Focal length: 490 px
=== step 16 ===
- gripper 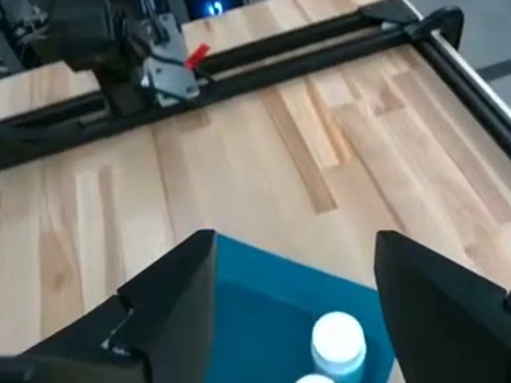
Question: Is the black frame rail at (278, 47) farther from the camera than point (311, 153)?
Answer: yes

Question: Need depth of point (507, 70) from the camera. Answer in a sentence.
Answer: The distance from the camera to point (507, 70) comes out to 1787 mm.

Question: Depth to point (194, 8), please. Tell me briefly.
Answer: Point (194, 8) lies at roughly 1998 mm from the camera.

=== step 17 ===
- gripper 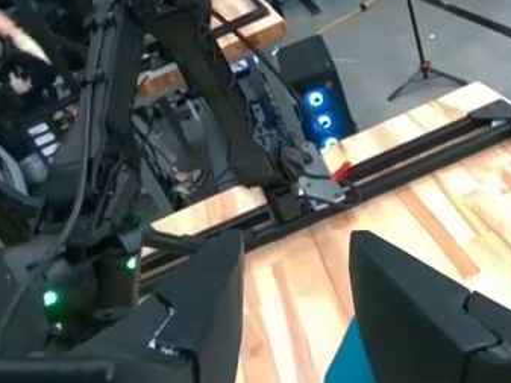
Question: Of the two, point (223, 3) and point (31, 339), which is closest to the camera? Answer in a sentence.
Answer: Of point (223, 3) and point (31, 339), the lower depth value goes to point (31, 339).

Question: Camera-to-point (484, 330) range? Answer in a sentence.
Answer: In this image, the depth of point (484, 330) is roughly 64 mm.

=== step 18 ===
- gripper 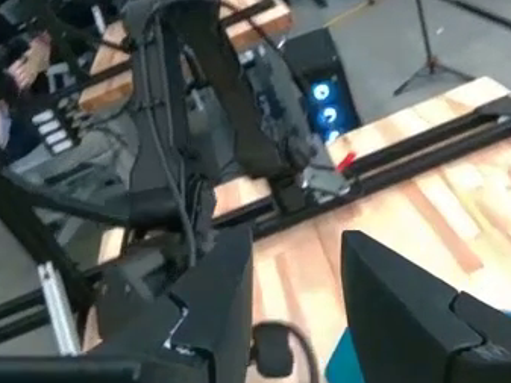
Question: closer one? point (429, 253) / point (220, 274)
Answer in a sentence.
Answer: Of point (429, 253) and point (220, 274), the one in front from the camera's view is point (220, 274).

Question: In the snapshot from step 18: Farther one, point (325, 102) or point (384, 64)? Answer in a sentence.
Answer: Of point (325, 102) and point (384, 64), the more remote from the camera is point (384, 64).

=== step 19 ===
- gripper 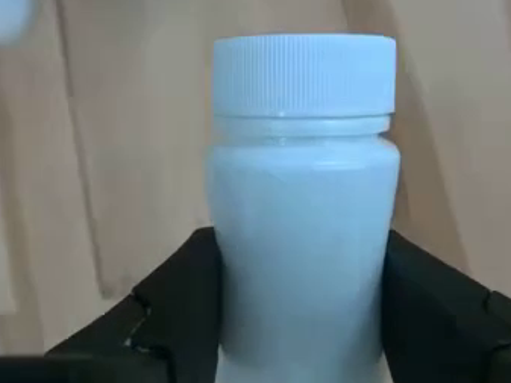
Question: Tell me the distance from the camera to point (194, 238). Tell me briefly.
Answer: The distance from the camera to point (194, 238) is 100 mm.

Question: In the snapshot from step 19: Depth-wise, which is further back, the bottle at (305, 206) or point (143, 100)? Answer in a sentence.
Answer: Of the bottle at (305, 206) and point (143, 100), the one with the larger depth is point (143, 100).

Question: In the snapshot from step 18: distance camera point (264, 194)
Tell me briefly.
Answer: The distance from the camera to point (264, 194) is 842 mm.

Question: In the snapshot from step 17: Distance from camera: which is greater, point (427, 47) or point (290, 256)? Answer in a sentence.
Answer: From the camera's viewpoint, the farther of point (427, 47) and point (290, 256) is point (427, 47).

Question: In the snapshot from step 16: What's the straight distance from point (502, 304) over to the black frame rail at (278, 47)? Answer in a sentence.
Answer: The real-world distance between point (502, 304) and the black frame rail at (278, 47) is approximately 608 mm.

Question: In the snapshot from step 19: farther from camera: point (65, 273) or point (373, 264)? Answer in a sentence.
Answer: Of point (65, 273) and point (373, 264), the one farther from the camera is point (65, 273).

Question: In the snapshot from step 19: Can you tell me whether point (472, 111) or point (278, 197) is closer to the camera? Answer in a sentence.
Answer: Checking point (472, 111) against point (278, 197), the one with less depth is point (278, 197).

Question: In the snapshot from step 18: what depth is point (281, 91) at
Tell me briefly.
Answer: From the lens, point (281, 91) is about 1900 mm away.

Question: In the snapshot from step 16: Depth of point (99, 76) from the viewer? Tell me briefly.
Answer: Along the camera's viewing axis, point (99, 76) is 559 mm out.

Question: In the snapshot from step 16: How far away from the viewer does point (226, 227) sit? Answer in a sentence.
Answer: The estimated depth of point (226, 227) from the camera is 505 mm.

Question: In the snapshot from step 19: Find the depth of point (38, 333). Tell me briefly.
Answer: The camera is separated from point (38, 333) by 220 mm.

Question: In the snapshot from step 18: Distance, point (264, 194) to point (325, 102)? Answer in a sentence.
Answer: Measured in 3D, the distance from point (264, 194) to point (325, 102) is 1386 mm.

